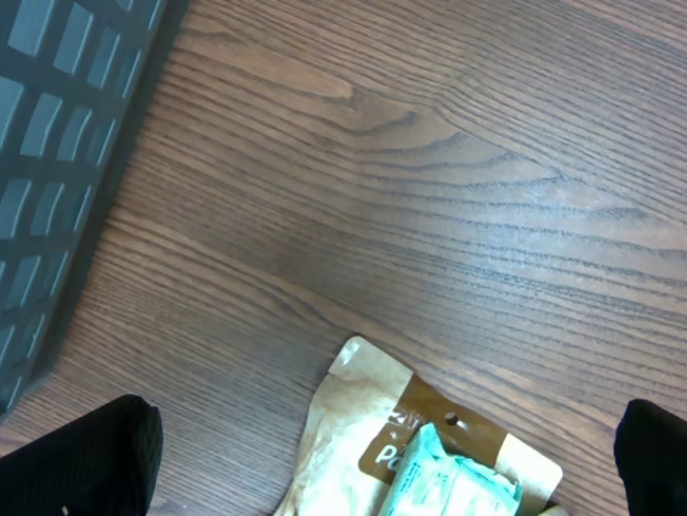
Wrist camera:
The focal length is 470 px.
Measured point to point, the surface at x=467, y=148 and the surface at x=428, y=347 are 121 millimetres apart.
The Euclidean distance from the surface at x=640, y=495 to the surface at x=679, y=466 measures 15 millimetres.
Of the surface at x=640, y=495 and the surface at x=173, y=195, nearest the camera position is the surface at x=640, y=495.
